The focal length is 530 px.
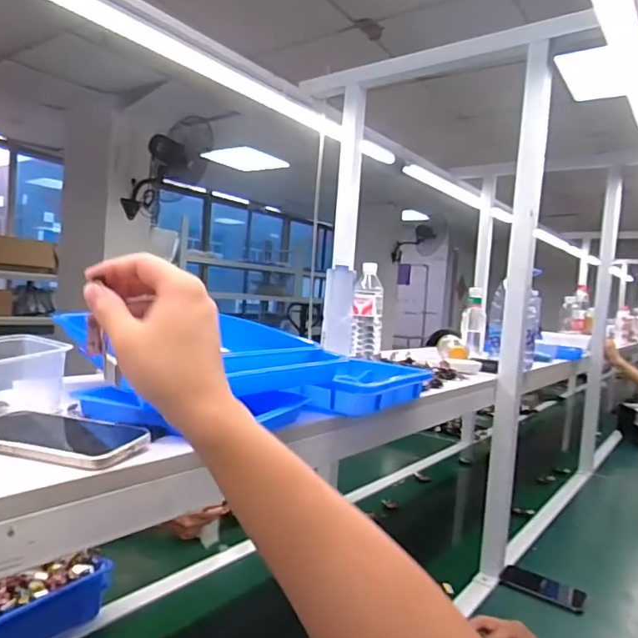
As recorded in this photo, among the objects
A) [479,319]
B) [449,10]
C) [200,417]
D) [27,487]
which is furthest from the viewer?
[449,10]

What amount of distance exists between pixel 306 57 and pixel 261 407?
191.7 cm

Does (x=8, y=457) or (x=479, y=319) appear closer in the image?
(x=8, y=457)

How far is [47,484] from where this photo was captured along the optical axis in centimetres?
35.9

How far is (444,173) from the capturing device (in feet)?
6.749

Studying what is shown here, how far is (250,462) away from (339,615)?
10.3 cm

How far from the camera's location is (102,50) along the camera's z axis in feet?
7.873

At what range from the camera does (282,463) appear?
12.77 inches

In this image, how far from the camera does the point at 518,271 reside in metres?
1.047

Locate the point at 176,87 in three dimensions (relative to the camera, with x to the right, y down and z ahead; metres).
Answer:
(-0.688, -1.113, 2.530)

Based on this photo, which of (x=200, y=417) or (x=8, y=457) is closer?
(x=200, y=417)

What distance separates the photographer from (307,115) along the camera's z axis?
129.3 cm

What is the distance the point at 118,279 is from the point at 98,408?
23.1 cm

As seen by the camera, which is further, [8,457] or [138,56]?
[138,56]

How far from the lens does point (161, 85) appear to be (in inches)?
99.07

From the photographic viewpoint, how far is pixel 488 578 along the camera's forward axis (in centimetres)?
103.7

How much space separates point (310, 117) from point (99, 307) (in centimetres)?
106.4

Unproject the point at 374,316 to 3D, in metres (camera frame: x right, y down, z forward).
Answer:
(0.119, -0.005, 1.142)

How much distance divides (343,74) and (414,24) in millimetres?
826

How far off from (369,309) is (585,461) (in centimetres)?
107.4

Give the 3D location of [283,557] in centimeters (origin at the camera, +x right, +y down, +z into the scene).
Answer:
(-2.2, 14.7, 32.4)

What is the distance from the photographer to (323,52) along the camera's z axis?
213.6 centimetres

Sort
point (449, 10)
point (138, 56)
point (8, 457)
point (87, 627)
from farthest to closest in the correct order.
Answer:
point (138, 56) > point (449, 10) > point (87, 627) > point (8, 457)
